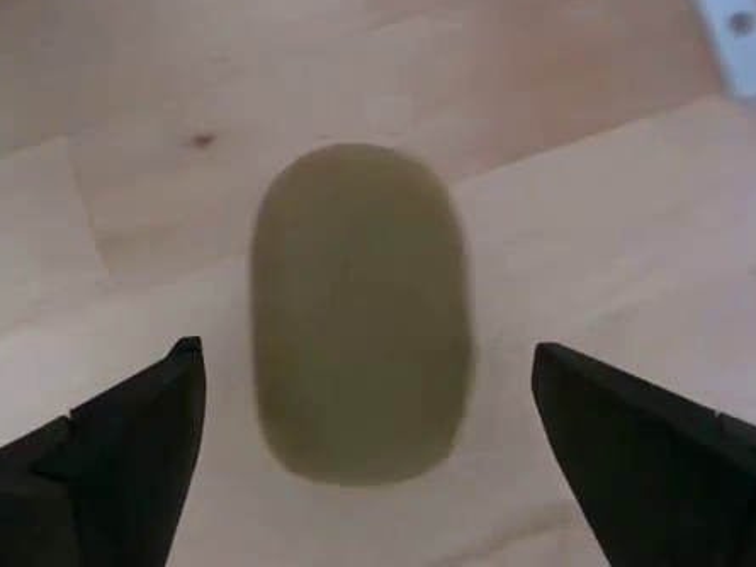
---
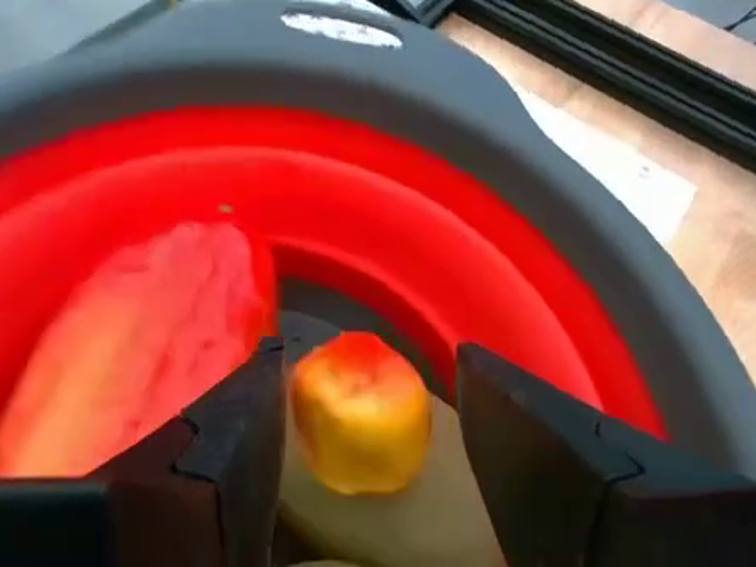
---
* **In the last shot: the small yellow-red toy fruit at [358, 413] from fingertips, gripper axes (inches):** left: 0.0, down: 0.5, forward: 0.1
